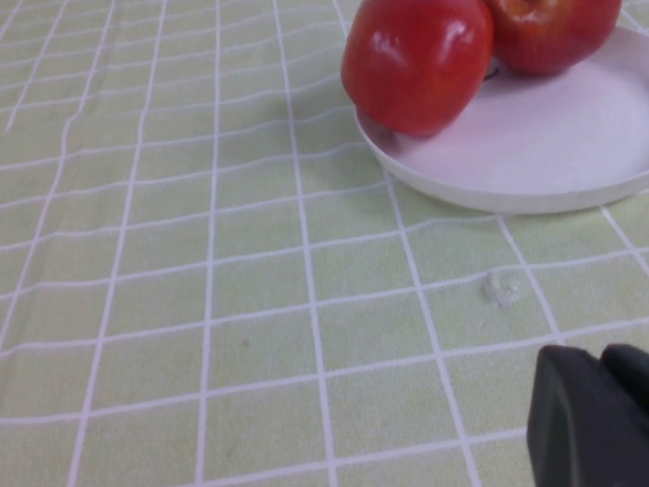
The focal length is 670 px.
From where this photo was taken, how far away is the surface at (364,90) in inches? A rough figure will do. 14 in
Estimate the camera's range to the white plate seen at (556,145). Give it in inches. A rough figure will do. 14 in
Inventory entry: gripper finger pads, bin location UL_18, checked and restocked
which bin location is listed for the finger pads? UL_18
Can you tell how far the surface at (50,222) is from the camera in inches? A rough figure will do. 15 in
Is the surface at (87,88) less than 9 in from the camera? no
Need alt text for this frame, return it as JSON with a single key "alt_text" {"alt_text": "Red fruit on a round white plate, set on a pale green cloth with a white grid pattern"}
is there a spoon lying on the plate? No, no spoon there.
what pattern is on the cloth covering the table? It has a grid of thin white lines on a pale green background.
